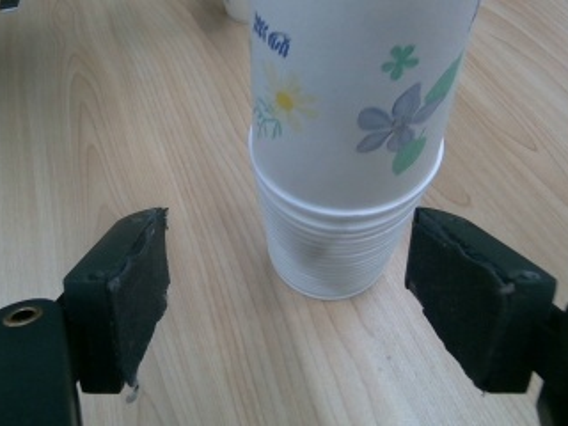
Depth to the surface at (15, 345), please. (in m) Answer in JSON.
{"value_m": 0.056}
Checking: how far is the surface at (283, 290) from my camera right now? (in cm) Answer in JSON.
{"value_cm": 22.9}
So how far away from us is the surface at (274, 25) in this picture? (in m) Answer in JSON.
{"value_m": 0.097}
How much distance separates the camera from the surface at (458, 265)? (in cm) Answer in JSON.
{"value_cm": 8.2}
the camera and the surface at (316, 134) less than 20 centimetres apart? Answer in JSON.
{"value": true}
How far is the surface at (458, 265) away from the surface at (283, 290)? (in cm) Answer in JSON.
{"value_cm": 15.6}
